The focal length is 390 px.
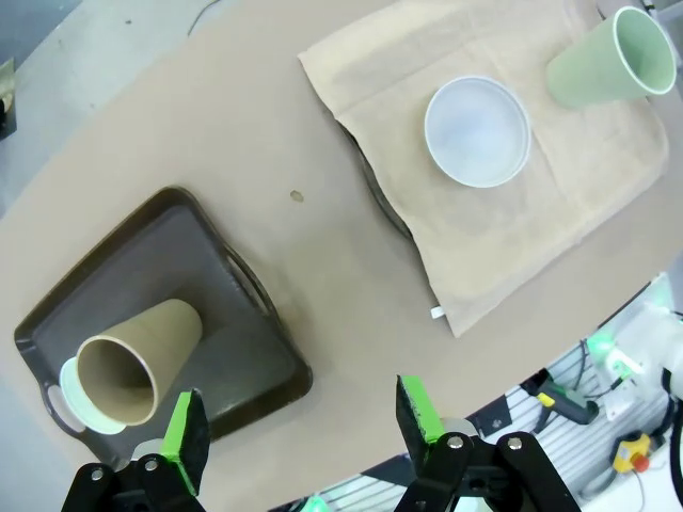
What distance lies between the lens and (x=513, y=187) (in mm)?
406

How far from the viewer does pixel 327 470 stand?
49.0 cm

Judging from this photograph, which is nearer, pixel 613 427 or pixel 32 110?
pixel 613 427

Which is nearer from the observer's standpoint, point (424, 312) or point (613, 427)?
point (424, 312)

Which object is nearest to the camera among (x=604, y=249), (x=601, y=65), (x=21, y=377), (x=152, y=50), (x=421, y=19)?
(x=601, y=65)

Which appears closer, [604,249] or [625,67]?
[625,67]

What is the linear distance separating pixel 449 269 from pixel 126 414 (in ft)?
1.180

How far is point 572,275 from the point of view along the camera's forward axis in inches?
17.08

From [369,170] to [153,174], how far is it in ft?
0.828

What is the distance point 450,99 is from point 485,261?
0.180 metres

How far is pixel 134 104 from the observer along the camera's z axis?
40.1cm

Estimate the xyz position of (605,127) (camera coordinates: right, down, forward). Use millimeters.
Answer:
(345, -172, 384)

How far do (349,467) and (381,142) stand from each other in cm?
42.3

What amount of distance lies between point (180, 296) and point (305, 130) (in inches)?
9.54

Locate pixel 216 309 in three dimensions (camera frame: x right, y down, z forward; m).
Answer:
(-0.139, 0.055, 0.444)

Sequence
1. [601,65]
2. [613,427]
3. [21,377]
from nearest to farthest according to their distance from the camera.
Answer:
[601,65] < [21,377] < [613,427]

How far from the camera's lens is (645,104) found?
0.366 metres

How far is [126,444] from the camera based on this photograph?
19.22 inches

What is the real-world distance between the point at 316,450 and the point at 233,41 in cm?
52.8

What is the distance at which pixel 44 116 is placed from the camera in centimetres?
124.8

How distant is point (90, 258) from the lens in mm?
413

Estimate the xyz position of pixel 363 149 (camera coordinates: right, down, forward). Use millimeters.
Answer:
(31, -115, 379)

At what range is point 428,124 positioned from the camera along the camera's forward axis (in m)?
0.363
